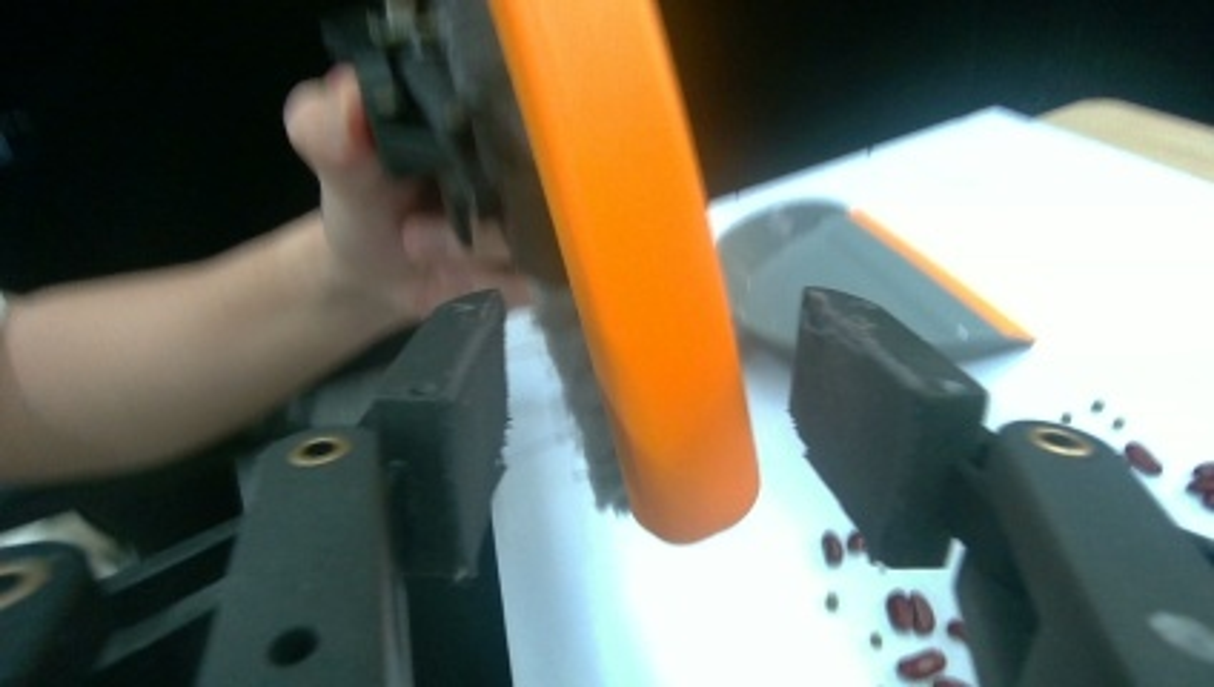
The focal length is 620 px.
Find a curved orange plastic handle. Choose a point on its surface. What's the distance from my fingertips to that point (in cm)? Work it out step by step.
Where the fingertips would meet: at (654, 391), depth ≈ 11.2 cm
Curved orange plastic handle: at (588, 52), depth ≈ 7.4 cm
Ahead = object depth - fingertip depth = 7.4 - 11.2 = -3.8 cm
Right of the fingertips ≈ -1.1 cm
Down from the fingertips ≈ -4.3 cm
Straight-line distance = sqrt(ahead^2 + right^2 + down^2) = sqrt((-3.8)^2 + (-1.1)^2 + (-4.3)^2) = 5.8 cm
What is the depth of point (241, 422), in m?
0.355
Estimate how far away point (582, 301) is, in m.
0.084
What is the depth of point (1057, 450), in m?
0.068
